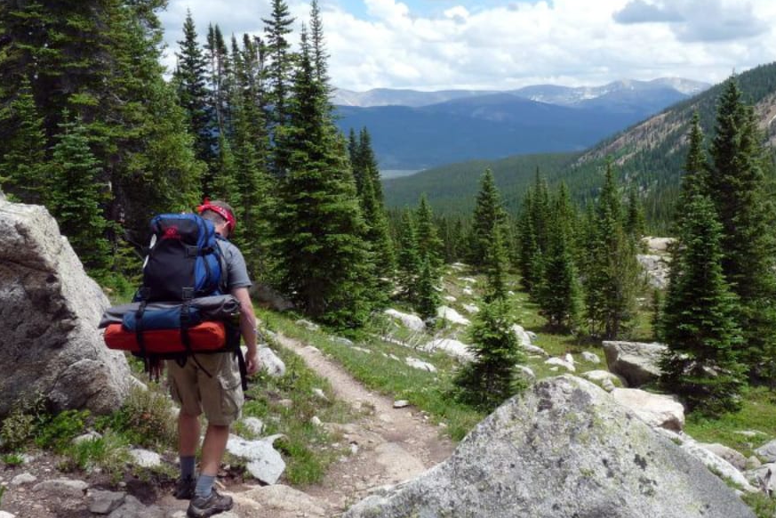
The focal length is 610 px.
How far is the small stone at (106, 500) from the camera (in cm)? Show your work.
Opposite edges: (87, 498), (124, 500)
True size ≈ 37.0 cm
Size in pixels = √((124 - 87)² + (500 - 498)²) = 37 px
Distance from the camera = focal length · true size / size in pixels = 610 · 37.0 / 37 = 610.0 cm
